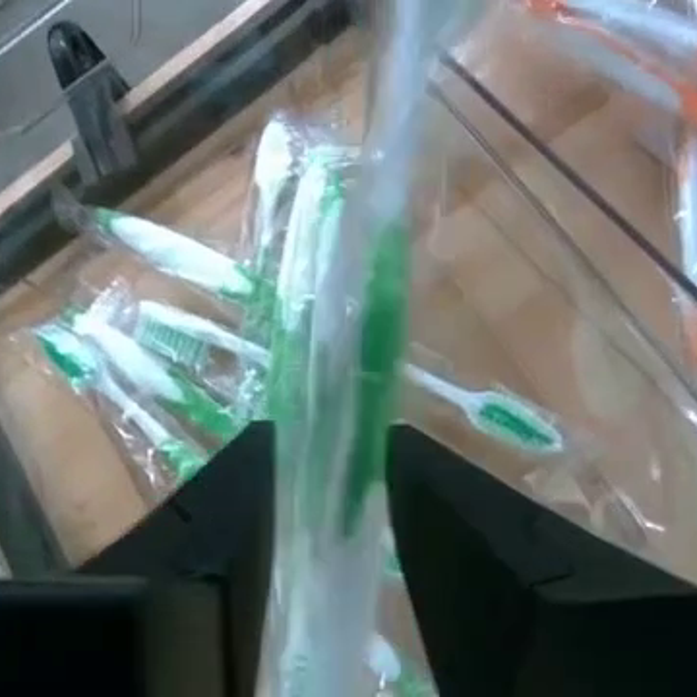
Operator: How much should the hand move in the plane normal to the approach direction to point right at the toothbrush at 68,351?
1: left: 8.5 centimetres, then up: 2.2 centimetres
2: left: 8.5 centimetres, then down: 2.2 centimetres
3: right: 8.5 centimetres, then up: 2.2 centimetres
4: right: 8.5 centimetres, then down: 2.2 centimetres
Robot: 2
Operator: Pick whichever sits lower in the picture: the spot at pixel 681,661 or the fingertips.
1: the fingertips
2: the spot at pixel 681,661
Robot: 2
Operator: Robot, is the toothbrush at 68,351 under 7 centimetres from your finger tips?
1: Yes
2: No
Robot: 2
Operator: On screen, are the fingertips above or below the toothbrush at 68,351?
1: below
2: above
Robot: 1
